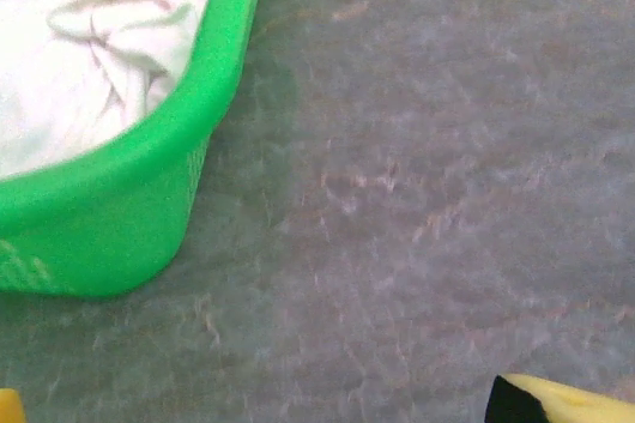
Which way should the camera pan to push the green basket @ column 90, row 242 out of the frame as quickly as possible: left or right? Right.
If I flick the white fabric @ column 74, row 54 sideways toward whichever left-or-right border of the image is farthest, does it go left or right? Right.
